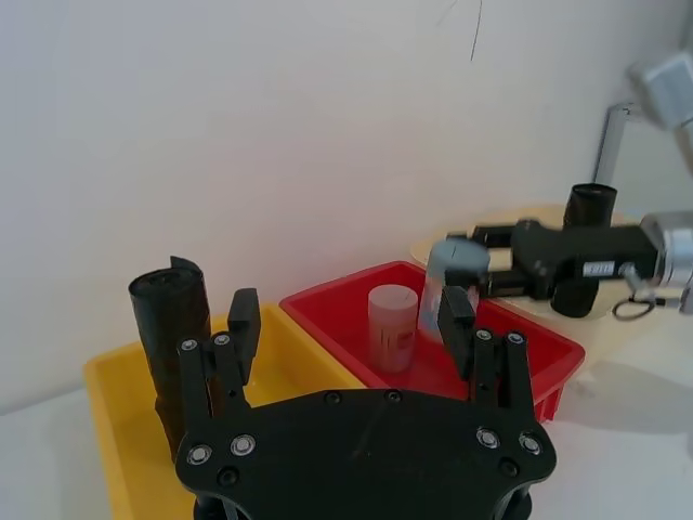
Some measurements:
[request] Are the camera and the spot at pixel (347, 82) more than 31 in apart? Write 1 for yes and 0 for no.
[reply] 0
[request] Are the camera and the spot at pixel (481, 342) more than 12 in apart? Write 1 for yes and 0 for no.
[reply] 0
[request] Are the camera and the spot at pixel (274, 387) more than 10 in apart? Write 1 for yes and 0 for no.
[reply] 1
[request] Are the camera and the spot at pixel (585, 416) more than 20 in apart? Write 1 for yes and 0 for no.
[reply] 0
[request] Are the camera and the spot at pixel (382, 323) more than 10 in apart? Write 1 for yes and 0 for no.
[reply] 1
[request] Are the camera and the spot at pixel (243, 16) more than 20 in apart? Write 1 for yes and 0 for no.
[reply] 0
